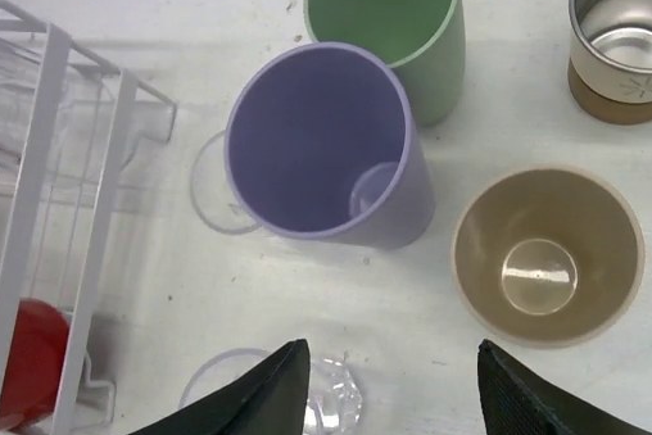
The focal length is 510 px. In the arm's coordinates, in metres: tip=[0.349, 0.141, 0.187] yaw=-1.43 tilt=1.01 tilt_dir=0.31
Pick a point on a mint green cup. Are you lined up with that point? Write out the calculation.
Mint green cup: pixel (394, 10)
Going straight down, the gripper lands at: (467, 340)
Gap right in the image ≈ -0.031 m
Gap up in the image ≈ 0.191 m
Image right, in the arm's axes = (cos(yaw), sin(yaw)) = (cos(-1.43), sin(-1.43)) = (0.140, -0.990)
Image up, in the arm's axes = (-sin(yaw), cos(yaw)) = (0.990, 0.140)
Move = gap right * image right + gap up * image up = -0.031 * (0.140, -0.990) + 0.191 * (0.990, 0.140) = (0.185, 0.057) m
Target = tip + move = (0.349, 0.141) + (0.185, 0.057) = (0.534, 0.198) m
Distance to move = sqrt(0.185^2 + 0.057^2) = 0.194 m
Lined up (within 0.02 m)? 0.194 >= 0.02, so no
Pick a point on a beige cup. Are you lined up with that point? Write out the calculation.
Beige cup: pixel (548, 244)
Going straight down, the gripper lands at: (467, 340)
Gap right in the image ≈ 0.051 m
Gap up in the image ≈ 0.058 m
Image right, in the arm's axes = (cos(yaw), sin(yaw)) = (cos(-1.43), sin(-1.43)) = (0.140, -0.990)
Image up, in the arm's axes = (-sin(yaw), cos(yaw)) = (0.990, 0.140)
Move = gap right * image right + gap up * image up = 0.051 * (0.140, -0.990) + 0.058 * (0.990, 0.140) = (0.065, -0.042) m
Target = tip + move = (0.349, 0.141) + (0.065, -0.042) = (0.414, 0.099) m
Distance to move = sqrt(0.065^2 + (-0.042)^2) = 0.077 m
Lined up (within 0.02 m)? 0.077 >= 0.02, so no
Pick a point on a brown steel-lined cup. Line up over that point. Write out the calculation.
Brown steel-lined cup: pixel (648, 23)
Going straight down, the gripper lands at: (467, 340)
Gap right in the image ≈ 0.112 m
Gap up in the image ≈ 0.185 m
Image right, in the arm's axes = (cos(yaw), sin(yaw)) = (cos(-1.43), sin(-1.43)) = (0.140, -0.990)
Image up, in the arm's axes = (-sin(yaw), cos(yaw)) = (0.990, 0.140)
Move = gap right * image right + gap up * image up = 0.112 * (0.140, -0.990) + 0.185 * (0.990, 0.140) = (0.199, -0.085) m
Target = tip + move = (0.349, 0.141) + (0.199, -0.085) = (0.548, 0.056) m
Distance to move = sqrt(0.199^2 + (-0.085)^2) = 0.216 m
Lined up to begin with (within 0.02 m)? 0.216 >= 0.02, so no
